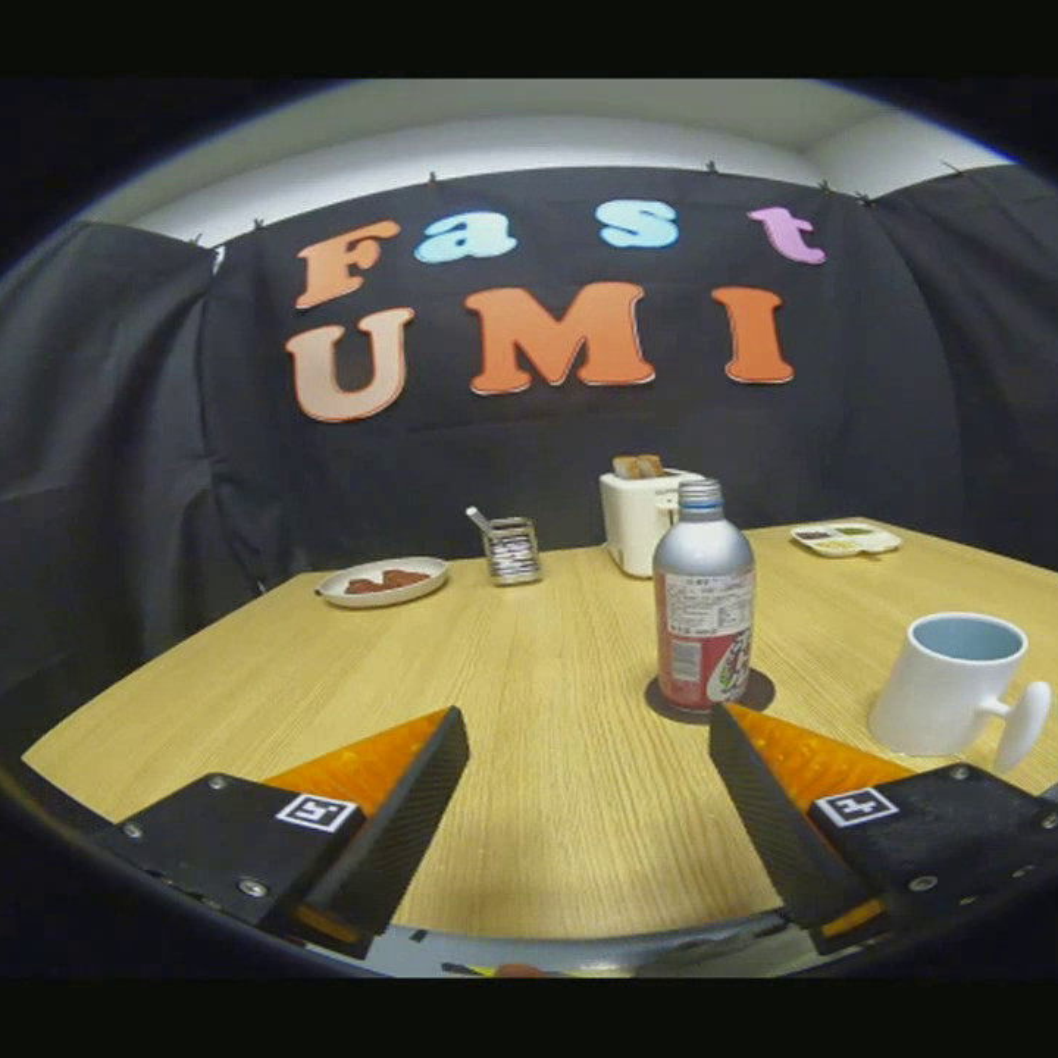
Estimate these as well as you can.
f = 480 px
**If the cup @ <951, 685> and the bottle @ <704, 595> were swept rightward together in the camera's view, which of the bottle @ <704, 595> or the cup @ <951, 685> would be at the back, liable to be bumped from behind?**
the bottle

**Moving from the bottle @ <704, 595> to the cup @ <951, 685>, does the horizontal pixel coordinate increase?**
yes

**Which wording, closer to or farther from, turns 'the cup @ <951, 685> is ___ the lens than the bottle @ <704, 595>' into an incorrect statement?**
farther from

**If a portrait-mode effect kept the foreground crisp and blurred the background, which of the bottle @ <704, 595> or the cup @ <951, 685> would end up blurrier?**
the bottle

